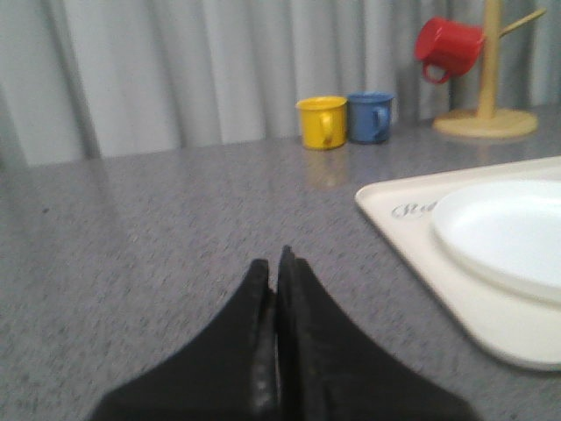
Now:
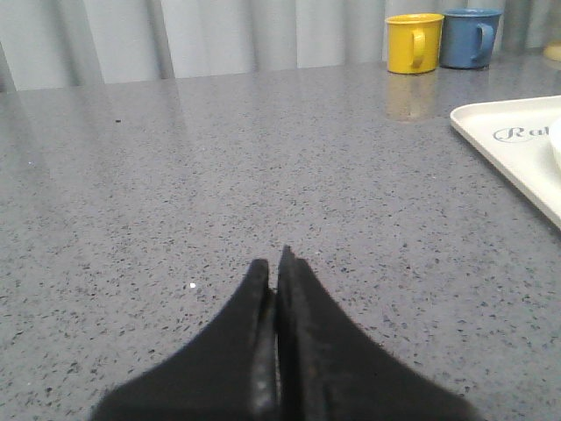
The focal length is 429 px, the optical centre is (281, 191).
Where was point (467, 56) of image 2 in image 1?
[369, 133]
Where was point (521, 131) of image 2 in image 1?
[414, 207]
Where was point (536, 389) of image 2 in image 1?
out of view
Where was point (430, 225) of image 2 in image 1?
hidden
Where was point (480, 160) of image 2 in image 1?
[382, 240]
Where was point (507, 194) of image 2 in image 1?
[403, 273]
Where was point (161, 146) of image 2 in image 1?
[90, 240]
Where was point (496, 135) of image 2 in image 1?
[394, 213]
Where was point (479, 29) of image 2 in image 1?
[376, 112]
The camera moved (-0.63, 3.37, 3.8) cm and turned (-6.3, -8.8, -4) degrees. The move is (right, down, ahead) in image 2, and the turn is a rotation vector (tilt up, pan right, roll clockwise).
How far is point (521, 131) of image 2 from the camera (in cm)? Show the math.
Match in image 1: (414, 207)
Lens distortion: small
Corrected for the turn = (414, 207) rotated by (6.3, 8.8, 4) degrees = (491, 171)
Disparity in y = 171 - 131 = 40 px
Pixels from centre = 171 - 191 = -20 px
Depth = (focal length * move down - pixels from centre * move ahead) / disparity = (429 * 3.37 - (-20) * 3.8) / 40 = (1445.73 - (-76)) / 40 = 1521.73 / 40 = 38.0 cm
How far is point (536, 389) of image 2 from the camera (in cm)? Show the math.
Match in image 1: out of view, so can't triangulate
Depth ≈ 15.8 cm
